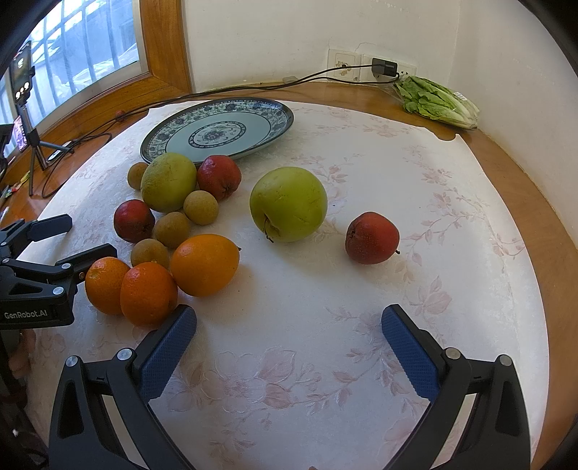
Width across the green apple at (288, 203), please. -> Approx. 4.5 cm
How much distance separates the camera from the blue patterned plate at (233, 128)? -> Approx. 23.6 cm
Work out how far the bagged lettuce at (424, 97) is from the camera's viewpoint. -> Approx. 32.9 cm
